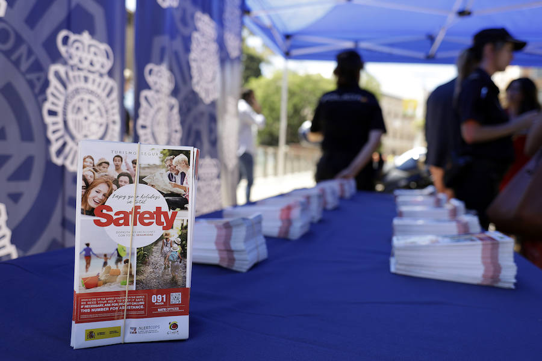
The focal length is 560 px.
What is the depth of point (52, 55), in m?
2.28
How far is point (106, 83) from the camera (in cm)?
255.5
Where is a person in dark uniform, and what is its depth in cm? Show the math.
Position in the image: (486, 124)
Edge pixels: (481, 223), (494, 30)
Span in the image = √((494 − 481)² + (223 − 30)²) = 193 px
Real span ≈ 91.9 cm
Depth = focal length × real span ÷ span in the image = 560 × 91.9 ÷ 193 = 266.7 cm
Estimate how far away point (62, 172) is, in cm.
238.3
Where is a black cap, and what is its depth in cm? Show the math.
Position in the image: (497, 37)
Edge pixels: (474, 35), (526, 43)
Span in the image = √((526 − 474)² + (43 − 35)²) = 53 px
Real span ≈ 25.0 cm
Depth = focal length × real span ÷ span in the image = 560 × 25.0 ÷ 53 = 264.2 cm
